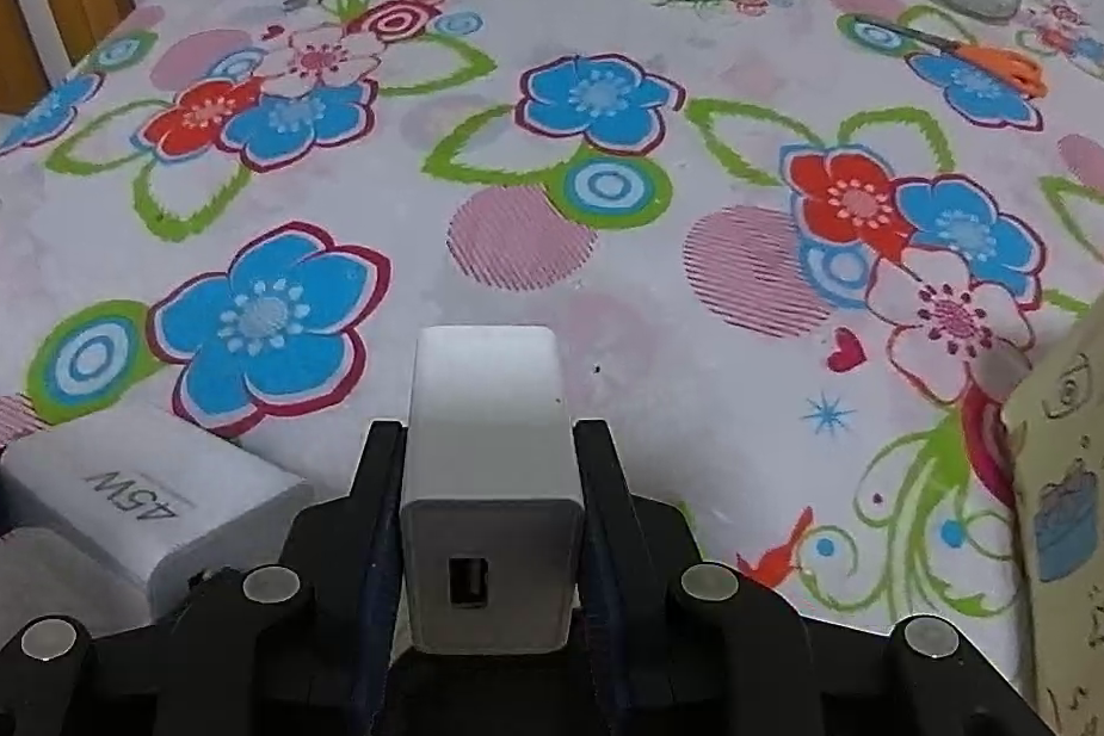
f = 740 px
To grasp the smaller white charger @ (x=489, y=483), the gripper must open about 0.024 meters.
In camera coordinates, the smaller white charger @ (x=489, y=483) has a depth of 0.098 meters.
